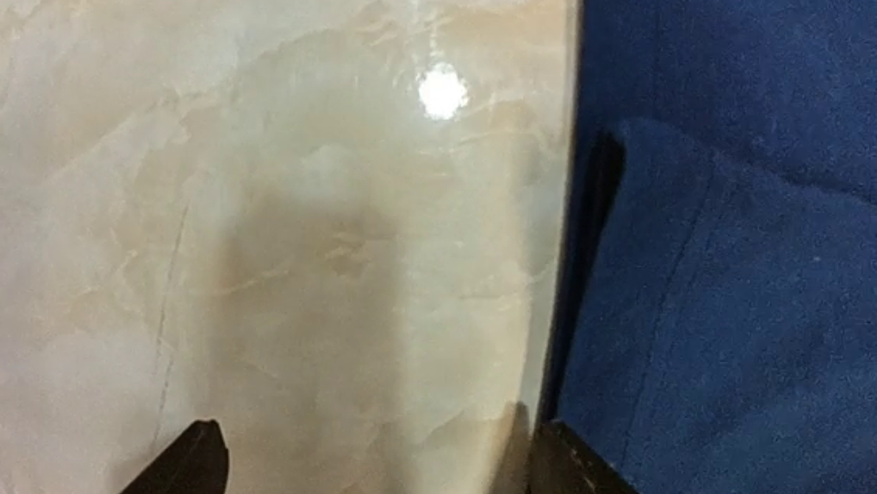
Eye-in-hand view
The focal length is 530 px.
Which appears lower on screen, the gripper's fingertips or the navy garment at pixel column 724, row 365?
The gripper's fingertips.
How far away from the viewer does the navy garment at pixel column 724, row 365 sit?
About 0.11 m.
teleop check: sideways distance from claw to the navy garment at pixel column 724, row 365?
0.09 m to the right.
